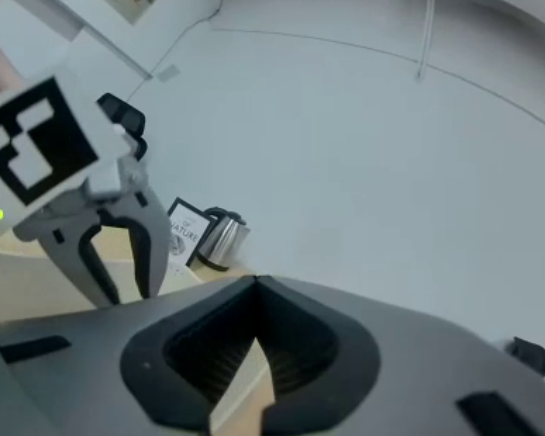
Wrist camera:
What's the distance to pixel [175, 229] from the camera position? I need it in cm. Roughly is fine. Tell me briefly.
In this image, the depth of pixel [175, 229] is roughly 59 cm.
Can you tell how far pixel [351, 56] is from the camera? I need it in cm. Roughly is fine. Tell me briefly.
Seen from the camera, pixel [351, 56] lies at a depth of 91 cm.
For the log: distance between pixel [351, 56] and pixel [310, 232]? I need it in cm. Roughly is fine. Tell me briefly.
distance from pixel [351, 56] to pixel [310, 232] is roughly 94 cm
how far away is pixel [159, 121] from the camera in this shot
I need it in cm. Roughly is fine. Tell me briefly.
The camera sees pixel [159, 121] at a depth of 128 cm.
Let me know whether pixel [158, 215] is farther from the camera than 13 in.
No
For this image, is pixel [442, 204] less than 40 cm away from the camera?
No
